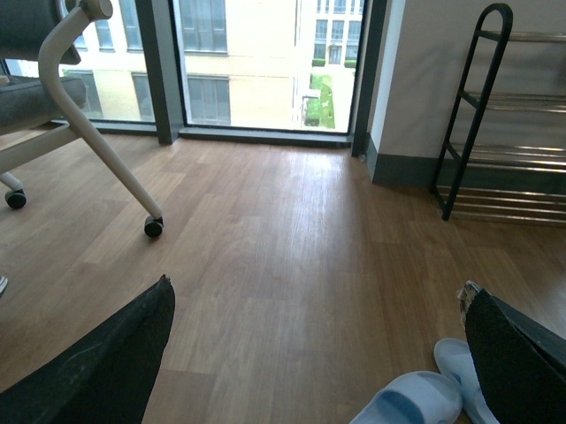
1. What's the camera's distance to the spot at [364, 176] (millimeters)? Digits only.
1255
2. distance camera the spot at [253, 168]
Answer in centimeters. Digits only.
132.1
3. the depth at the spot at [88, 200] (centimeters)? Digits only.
110.7
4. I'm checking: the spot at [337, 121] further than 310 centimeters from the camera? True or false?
False.
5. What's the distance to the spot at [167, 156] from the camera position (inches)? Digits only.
55.8
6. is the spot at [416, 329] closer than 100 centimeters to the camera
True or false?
True.
